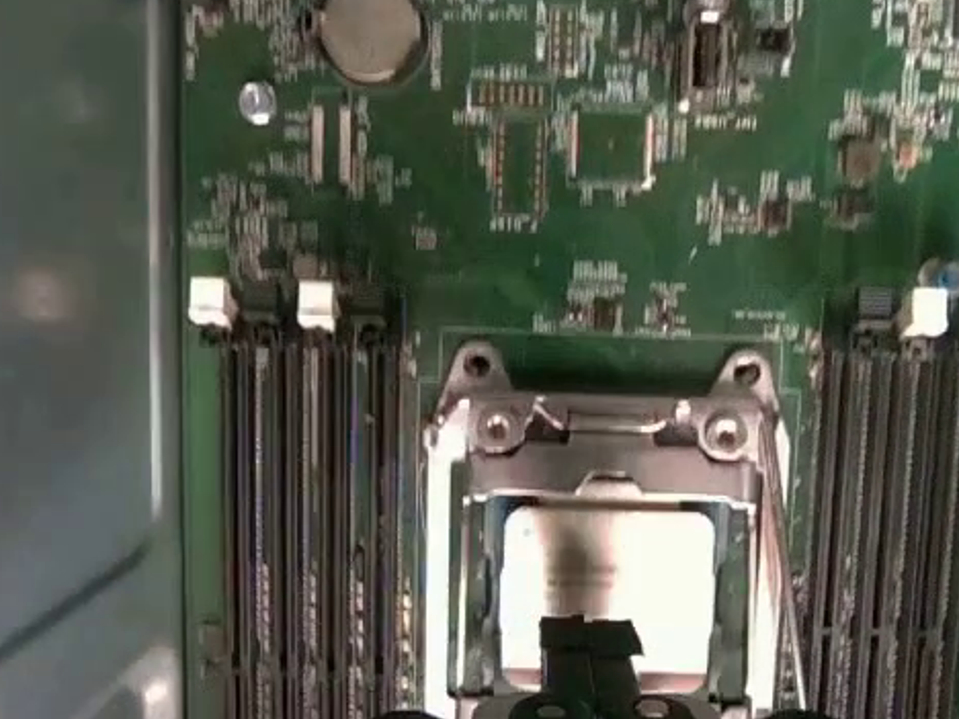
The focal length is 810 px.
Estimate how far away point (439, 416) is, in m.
0.171
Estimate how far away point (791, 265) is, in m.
0.170
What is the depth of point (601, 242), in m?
0.170
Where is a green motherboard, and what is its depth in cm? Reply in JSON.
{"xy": [605, 148], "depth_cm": 16.8}
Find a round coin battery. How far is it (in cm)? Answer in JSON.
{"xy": [369, 29], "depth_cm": 16.0}
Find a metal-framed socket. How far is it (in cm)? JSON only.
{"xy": [601, 429], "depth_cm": 16.7}
